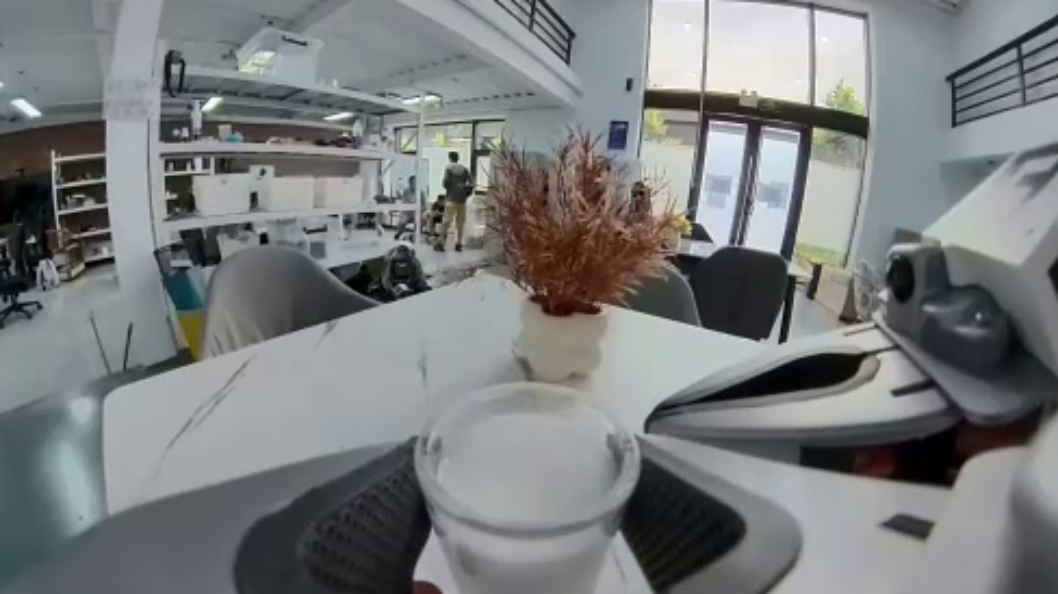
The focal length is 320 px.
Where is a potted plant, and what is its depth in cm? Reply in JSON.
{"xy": [577, 230], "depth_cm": 30.6}
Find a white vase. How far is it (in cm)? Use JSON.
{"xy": [558, 350], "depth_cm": 36.5}
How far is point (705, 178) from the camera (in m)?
4.08
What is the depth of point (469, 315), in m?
0.53
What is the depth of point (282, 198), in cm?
187.1
